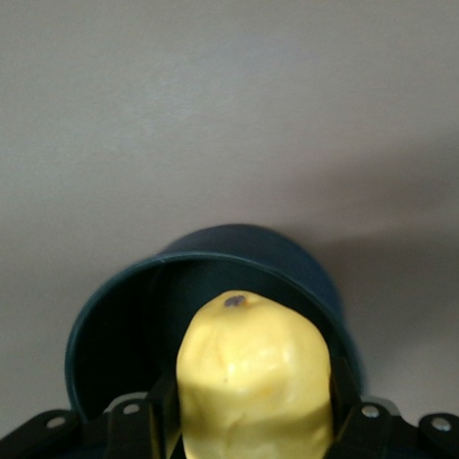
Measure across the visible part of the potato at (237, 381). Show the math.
Real size ≈ 5.2 cm
Edges: (177, 381), (330, 381)
Apparent size = 330 − 177 = 153 px
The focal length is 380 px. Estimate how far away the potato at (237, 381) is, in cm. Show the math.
Distance from the camera = focal length × real size ÷ apparent size = 380 × 5.2 ÷ 153 = 12.9 cm
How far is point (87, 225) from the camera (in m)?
0.283
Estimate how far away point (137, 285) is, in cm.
26.1
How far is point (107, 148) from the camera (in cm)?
26.8
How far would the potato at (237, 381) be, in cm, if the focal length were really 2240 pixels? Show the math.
Distance from the camera = focal length × real size ÷ apparent size = 2240 × 5.2 ÷ 153 = 76.1 cm
